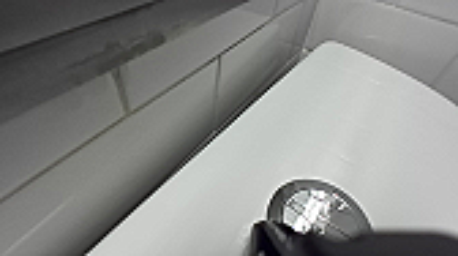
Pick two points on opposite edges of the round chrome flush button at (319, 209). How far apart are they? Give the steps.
Actual size ≈ 5.8 cm
Edges: (275, 195), (368, 226)
Size in the image = √((368 − 275)² + (226 − 195)²) = 98 px
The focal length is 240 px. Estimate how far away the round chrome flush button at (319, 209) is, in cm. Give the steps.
Distance = focal length × actual size / size in the image = 240 × 5.8 / 98 = 14.2 cm
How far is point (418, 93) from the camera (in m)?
0.25
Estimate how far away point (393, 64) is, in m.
0.30
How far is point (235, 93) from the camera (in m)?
0.24
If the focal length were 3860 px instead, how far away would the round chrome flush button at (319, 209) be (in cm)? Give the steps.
Distance = focal length × actual size / size in the image = 3860 × 5.8 / 98 = 228.4 cm
